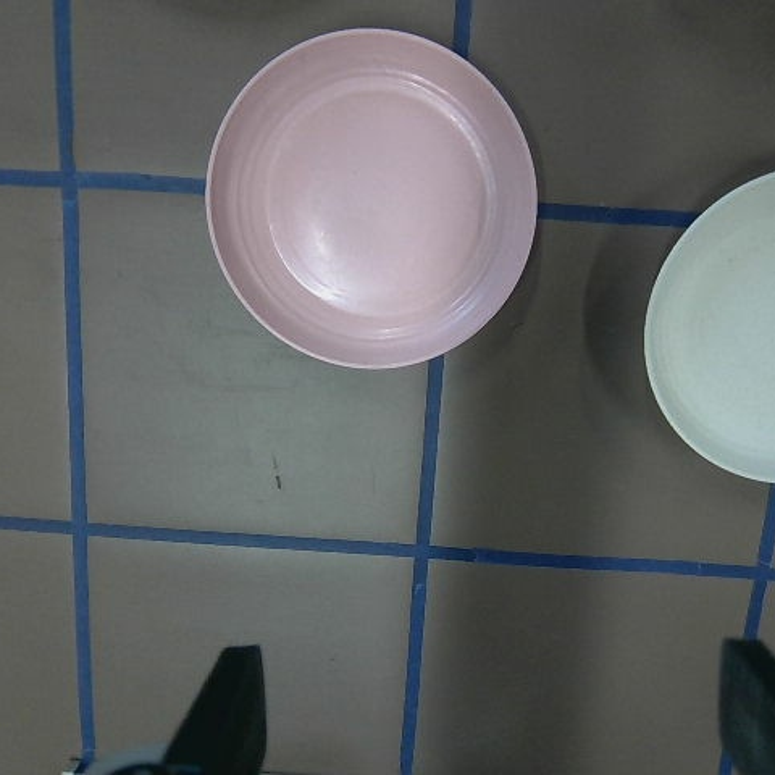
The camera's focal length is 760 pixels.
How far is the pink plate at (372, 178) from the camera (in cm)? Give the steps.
Actual size: about 19.8 cm
Opposite edges: (207, 198), (535, 198)
Apparent size = 535 - 207 = 328 px
Depth = focal length * actual size / apparent size = 760 * 19.8 / 328 = 45.9 cm
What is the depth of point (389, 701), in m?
0.553
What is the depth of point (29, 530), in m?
0.523
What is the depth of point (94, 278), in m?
0.481
